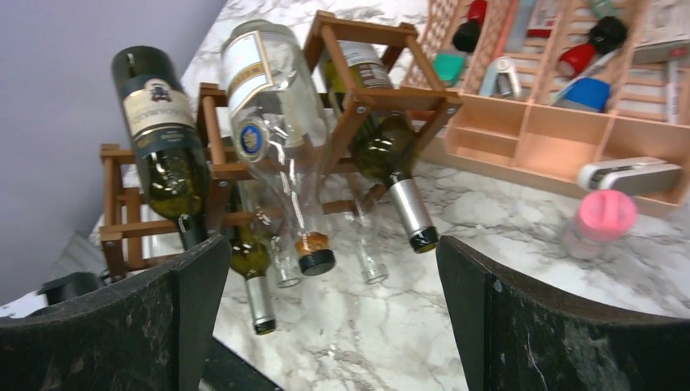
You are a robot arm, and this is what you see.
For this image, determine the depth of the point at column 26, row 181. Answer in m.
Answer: 0.671 m
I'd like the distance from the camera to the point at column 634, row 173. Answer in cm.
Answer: 35.3 cm
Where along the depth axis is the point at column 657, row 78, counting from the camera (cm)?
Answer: 43.3 cm
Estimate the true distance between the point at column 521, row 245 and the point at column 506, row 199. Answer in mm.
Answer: 63 mm
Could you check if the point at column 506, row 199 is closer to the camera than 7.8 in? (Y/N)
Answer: N
